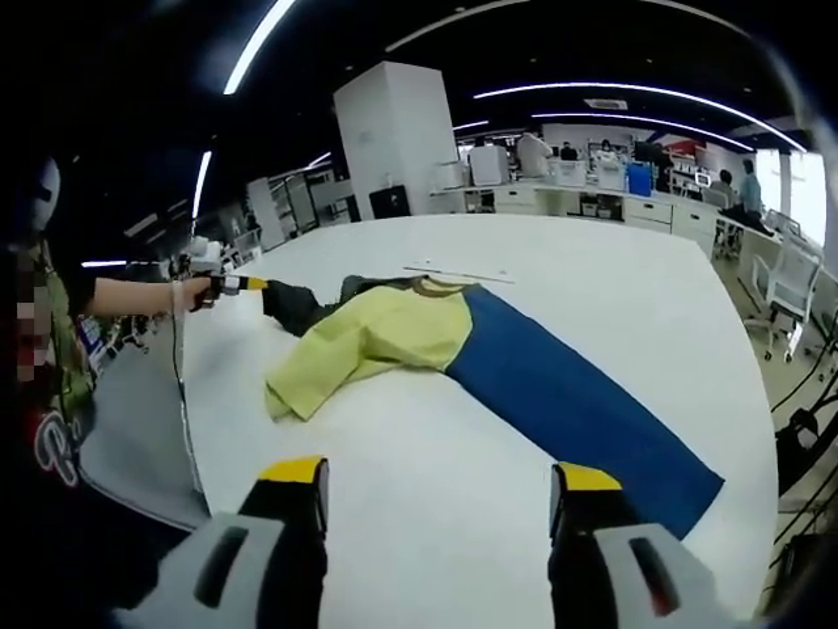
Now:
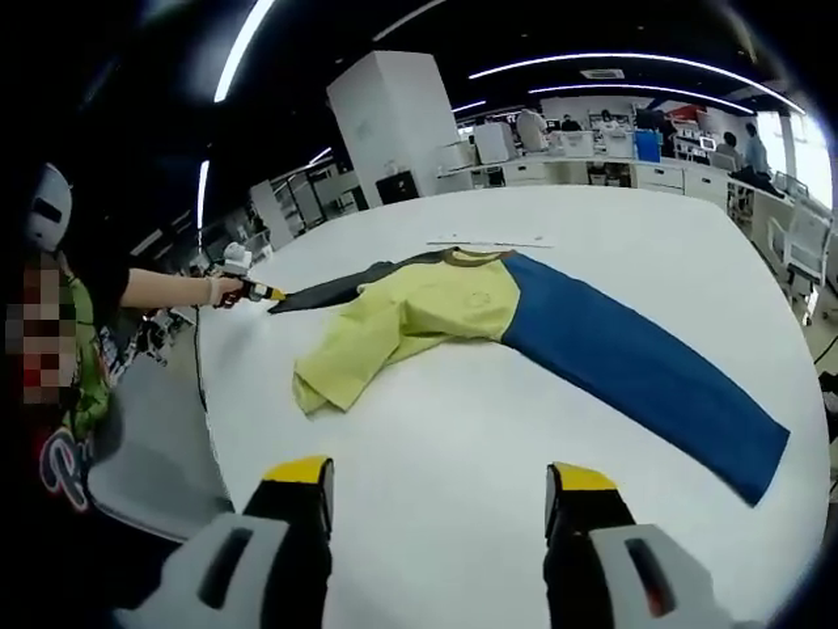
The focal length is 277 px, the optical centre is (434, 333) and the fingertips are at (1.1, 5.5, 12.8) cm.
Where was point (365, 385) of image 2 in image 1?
[325, 399]
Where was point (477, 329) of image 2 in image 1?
[424, 359]
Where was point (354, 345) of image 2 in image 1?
[319, 361]
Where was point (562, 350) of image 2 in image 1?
[500, 387]
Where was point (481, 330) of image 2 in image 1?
[428, 361]
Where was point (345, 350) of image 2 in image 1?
[310, 364]
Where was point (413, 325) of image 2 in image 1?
[370, 349]
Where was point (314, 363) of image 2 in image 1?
[282, 373]
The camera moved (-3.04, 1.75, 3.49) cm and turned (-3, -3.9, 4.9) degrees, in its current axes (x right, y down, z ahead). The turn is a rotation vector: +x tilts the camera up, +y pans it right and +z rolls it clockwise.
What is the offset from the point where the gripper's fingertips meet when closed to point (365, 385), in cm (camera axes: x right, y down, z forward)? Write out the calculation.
Match in image 1: (325, 399)
Lens distortion: too large to triangulate
Depth by eye ≈ 28.2 cm
Right of the camera ≈ -7.3 cm
Down from the camera ≈ 5.4 cm
From the fingertips = (right, down, depth) - fingertips = (-7.3, 5.4, 28.2) - (1.1, 5.5, 12.8) = (-8.4, -0.1, 15.4) cm
Between the fingers? no
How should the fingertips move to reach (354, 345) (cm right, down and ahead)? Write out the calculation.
Match in image 1: (319, 361)
Lens distortion: too large to triangulate
Depth by eye ≈ 29.1 cm
Right of the camera ≈ -8.7 cm
Down from the camera ≈ 1.3 cm
From the fingertips = (right, down, depth) - fingertips = (-8.7, 1.3, 29.1) - (1.1, 5.5, 12.8) = (-9.8, -4.2, 16.3) cm
Between the fingers? no
